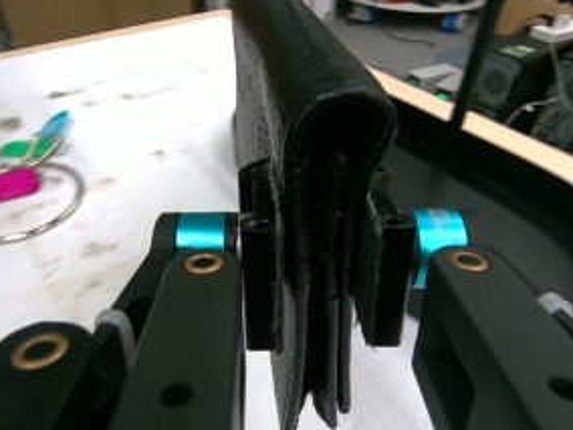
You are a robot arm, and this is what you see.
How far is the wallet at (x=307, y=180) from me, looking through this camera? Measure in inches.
Depth: 3.4 in.
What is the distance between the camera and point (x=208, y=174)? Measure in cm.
Looks like 34.5 cm.
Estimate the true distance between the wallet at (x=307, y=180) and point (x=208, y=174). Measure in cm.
I'd say 26.7 cm.
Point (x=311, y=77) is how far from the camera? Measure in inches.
Close to 3.5 in.
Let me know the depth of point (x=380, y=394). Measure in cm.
Its depth is about 20.8 cm.
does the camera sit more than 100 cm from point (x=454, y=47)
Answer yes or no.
Yes
